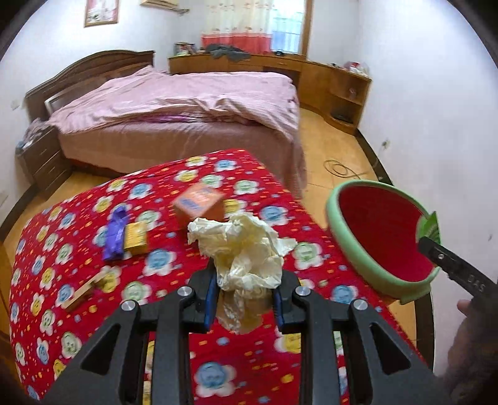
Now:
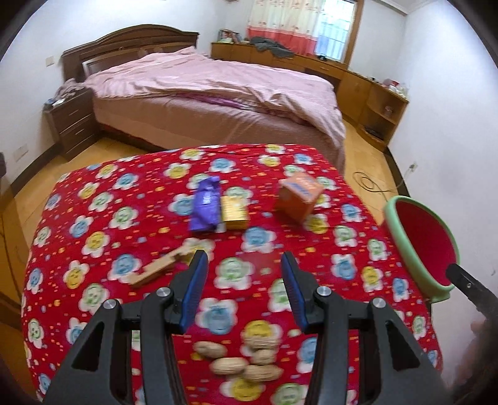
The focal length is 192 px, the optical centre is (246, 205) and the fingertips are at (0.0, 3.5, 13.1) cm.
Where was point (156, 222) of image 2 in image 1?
[84, 255]
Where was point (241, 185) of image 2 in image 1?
[152, 208]
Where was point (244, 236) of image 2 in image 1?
[146, 260]
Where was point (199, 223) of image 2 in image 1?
[107, 253]
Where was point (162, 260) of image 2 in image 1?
[84, 288]
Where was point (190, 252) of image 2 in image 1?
[101, 279]
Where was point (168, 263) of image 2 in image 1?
[86, 290]
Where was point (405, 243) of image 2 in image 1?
[346, 239]
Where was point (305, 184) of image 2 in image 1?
[198, 197]
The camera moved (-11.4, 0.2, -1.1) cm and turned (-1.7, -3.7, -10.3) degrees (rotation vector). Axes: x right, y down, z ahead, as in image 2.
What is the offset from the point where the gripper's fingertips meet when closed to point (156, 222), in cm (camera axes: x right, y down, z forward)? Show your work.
In image 1: (84, 255)
Lens distortion: too large to triangulate
Depth ≈ 21.8 cm
Right of the camera ≈ -11.1 cm
Down from the camera ≈ 2.0 cm
From the fingertips = (right, down, depth) - fingertips = (-11.1, 2.0, 21.8) - (0.0, 3.5, 13.1) = (-11.1, -1.5, 8.7) cm
Between the fingers? no
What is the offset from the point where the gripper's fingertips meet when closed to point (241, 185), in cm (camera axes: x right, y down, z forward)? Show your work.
In image 1: (152, 208)
Lens distortion: too large to triangulate
Depth ≈ 28.2 cm
Right of the camera = (x - centre x) * depth / focal length = (241 - 246) * 28.2 / 192 = -0.7 cm
Down from the camera = (y - centre y) * depth / focal length = (185 - 205) * 28.2 / 192 = -2.9 cm
From the fingertips = (right, down, depth) - fingertips = (-0.7, -2.9, 28.2) - (0.0, 3.5, 13.1) = (-0.7, -6.4, 15.1) cm
Between the fingers? no
